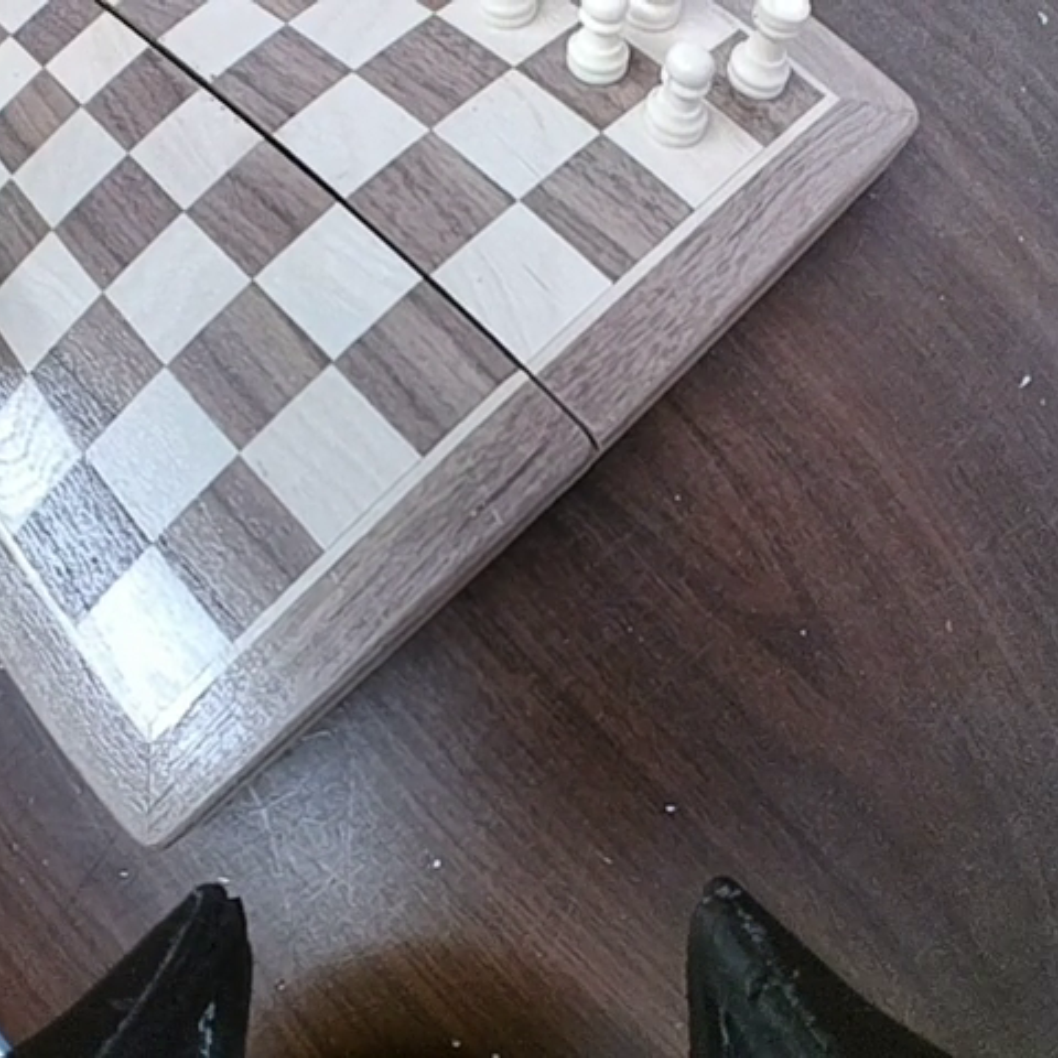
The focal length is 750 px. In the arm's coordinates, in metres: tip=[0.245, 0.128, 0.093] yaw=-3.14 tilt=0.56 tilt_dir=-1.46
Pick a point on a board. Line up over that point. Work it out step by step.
Board: at (292, 265)
Spot straight below the gripper: (486, 794)
Offset right in the picture ≈ -0.043 m
Offset up in the picture ≈ 0.126 m
Picture right, in the arm's axes = (cos(yaw), sin(yaw)) = (cos(-3.14), sin(-3.14)) = (-1.000, -0.002)
Picture up, in the arm's axes = (-sin(yaw), cos(yaw)) = (0.002, -1.000)
Move = offset right × picture right + offset up × picture up = -0.043 × (-1.000, -0.002) + 0.126 × (0.002, -1.000) = (0.043, -0.126) m
Goal = tip + move = (0.245, 0.128) + (0.043, -0.126) = (0.288, 0.002) m
Length of the move = √(0.043² + (-0.126)²) = 0.133 m
Lined up already (within 0.02 m)? 0.133 ≥ 0.02, so no
